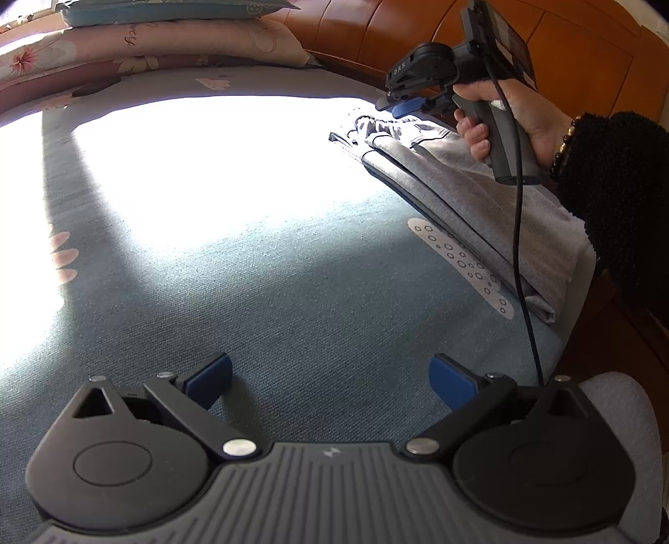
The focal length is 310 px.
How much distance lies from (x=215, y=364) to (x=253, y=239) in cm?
10.7

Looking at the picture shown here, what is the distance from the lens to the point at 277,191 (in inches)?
10.11

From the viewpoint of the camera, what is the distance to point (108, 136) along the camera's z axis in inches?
11.23

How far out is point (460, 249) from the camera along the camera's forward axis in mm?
280

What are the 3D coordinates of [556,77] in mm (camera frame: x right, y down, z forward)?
(530, -486, 466)

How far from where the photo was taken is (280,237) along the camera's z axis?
0.214m

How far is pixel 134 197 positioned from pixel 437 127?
429 mm

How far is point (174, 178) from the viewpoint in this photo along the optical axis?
24.2 cm

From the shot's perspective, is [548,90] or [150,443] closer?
[150,443]

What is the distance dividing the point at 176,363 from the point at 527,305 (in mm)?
287

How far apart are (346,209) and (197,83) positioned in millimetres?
517

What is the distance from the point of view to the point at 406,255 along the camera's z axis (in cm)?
23.8

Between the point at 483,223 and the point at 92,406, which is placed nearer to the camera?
the point at 92,406

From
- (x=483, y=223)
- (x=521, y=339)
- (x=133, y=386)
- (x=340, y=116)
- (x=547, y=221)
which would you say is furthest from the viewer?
(x=340, y=116)

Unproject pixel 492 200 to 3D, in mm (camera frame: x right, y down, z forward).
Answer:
(183, -95, 315)

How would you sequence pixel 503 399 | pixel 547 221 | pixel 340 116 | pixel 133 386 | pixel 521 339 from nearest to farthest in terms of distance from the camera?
pixel 503 399, pixel 133 386, pixel 521 339, pixel 547 221, pixel 340 116

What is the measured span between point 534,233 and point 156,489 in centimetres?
40.1

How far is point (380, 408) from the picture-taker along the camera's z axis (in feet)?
0.465

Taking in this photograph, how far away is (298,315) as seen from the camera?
171mm

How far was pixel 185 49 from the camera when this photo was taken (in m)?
0.592

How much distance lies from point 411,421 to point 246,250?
142mm

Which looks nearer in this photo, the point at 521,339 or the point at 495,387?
the point at 495,387

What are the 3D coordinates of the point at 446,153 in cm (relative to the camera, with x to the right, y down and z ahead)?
(15.0, -17.0, 36.4)
